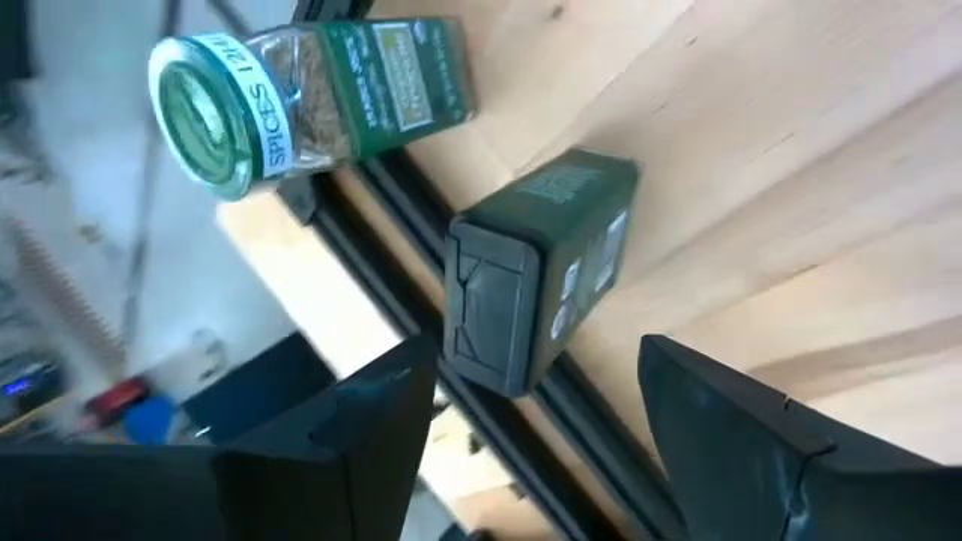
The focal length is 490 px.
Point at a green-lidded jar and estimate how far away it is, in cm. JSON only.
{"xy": [286, 102], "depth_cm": 13.4}
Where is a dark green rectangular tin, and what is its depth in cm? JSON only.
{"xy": [535, 241], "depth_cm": 11.5}
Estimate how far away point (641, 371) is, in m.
0.102
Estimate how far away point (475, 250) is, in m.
0.122
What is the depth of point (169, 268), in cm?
244.5
